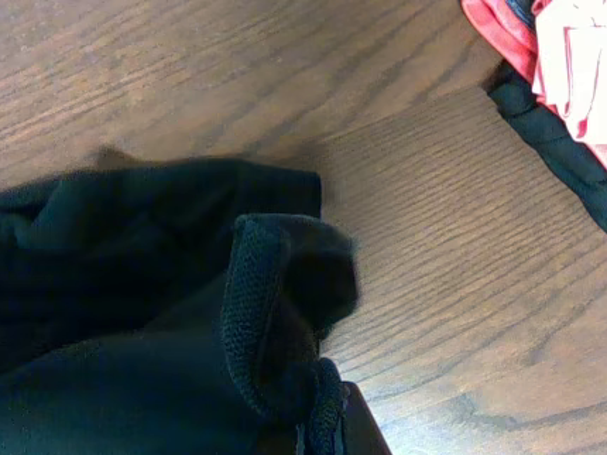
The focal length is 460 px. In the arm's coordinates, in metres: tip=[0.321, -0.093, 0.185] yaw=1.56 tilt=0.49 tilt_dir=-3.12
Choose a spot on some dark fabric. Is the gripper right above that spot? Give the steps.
Dark fabric: at (537, 125)
Where the gripper would land: (319, 420)
Error right in the picture ≈ 0.123 m
Error up in the picture ≈ 0.119 m
Picture right, in the arm's axes = (cos(yaw), sin(yaw)) = (cos(1.56), sin(1.56)) = (0.011, 1.000)
Picture up, in the arm's axes = (-sin(yaw), cos(yaw)) = (-1.000, 0.011)
Move = error right * picture right + error up * picture up = 0.123 * (0.011, 1.000) + 0.119 * (-1.000, 0.011) = (-0.118, 0.124) m
Target = tip + move = (0.321, -0.093) + (-0.118, 0.124) = (0.203, 0.031) m
Length of the move = sqrt((-0.118)^2 + 0.124^2) = 0.171 m
Lined up (within 0.02 m)? 0.171 >= 0.02, so no
